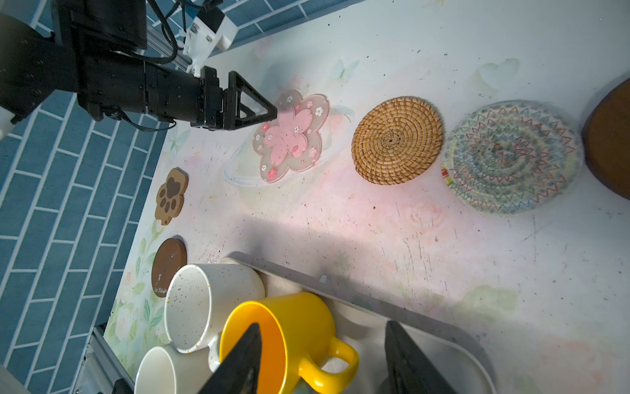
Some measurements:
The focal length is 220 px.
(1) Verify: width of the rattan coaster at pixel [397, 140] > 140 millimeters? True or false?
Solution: False
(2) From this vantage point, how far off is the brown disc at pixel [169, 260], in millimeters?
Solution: 454 millimeters or so.
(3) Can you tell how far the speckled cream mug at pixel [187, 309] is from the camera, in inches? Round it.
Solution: Close to 12 inches.
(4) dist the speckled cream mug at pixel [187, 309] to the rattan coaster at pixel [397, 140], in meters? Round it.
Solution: Around 0.34 meters.
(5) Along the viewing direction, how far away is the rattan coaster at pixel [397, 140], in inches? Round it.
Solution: Its depth is about 11 inches.
